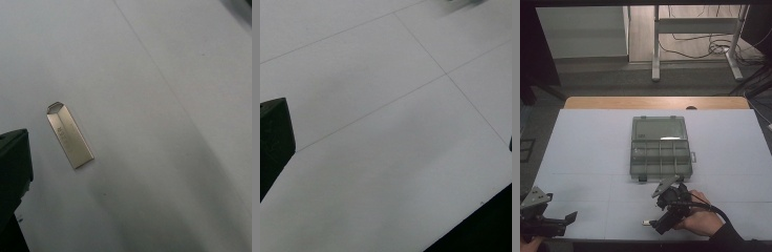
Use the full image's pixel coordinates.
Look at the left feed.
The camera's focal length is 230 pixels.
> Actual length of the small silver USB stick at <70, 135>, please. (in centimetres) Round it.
4 cm.
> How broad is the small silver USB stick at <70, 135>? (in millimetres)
13 mm.
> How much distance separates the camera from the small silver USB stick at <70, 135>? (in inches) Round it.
5 in.
